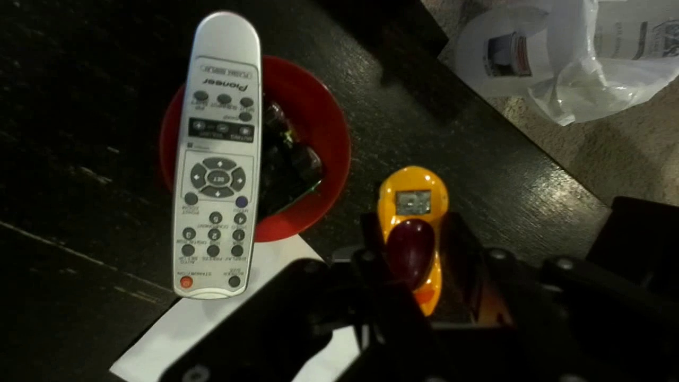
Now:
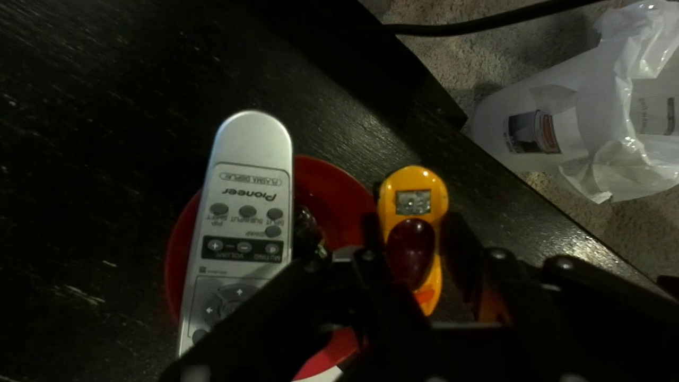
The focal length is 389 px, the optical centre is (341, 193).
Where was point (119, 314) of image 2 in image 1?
[124, 191]
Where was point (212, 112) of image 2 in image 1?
[194, 19]
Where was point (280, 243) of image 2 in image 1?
[251, 126]
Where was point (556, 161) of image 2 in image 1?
[527, 84]
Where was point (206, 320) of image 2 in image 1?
[194, 185]
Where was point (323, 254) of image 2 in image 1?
[290, 141]
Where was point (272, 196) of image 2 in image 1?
[244, 87]
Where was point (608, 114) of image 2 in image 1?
[573, 35]
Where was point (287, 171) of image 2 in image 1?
[256, 66]
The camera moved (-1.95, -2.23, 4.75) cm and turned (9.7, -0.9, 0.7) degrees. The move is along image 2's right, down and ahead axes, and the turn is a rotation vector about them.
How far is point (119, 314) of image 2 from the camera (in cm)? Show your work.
In image 1: (124, 191)
Lens distortion: small
Without the rotation = (124, 191) rotated by (-9.7, 0.9, -0.7) degrees = (129, 260)
Shift in y = 260 - 314 = -54 px
Pixels from centre = 260 - 193 = 67 px
Depth = (focal length × move down - pixels from centre × move ahead) / shift = (389 × (-2.23) - 67 × 4.75) / (-54) = (-867.47 - 318.25) / (-54) = -1185.72 / (-54) = 22.0 cm
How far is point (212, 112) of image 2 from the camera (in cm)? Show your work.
In image 1: (194, 19)
Lens distortion: small
Without the rotation = (194, 19) rotated by (-9.7, 0.9, -0.7) degrees = (208, 95)
Shift in y = 95 - 112 = -17 px
Pixels from centre = 95 - 193 = -98 px
Depth = (focal length × move down - pixels from centre × move ahead) / shift = (389 × (-2.23) - (-98) × 4.75) / (-17) = (-867.47 - (-465.5)) / (-17) = -401.97 / (-17) = 23.6 cm
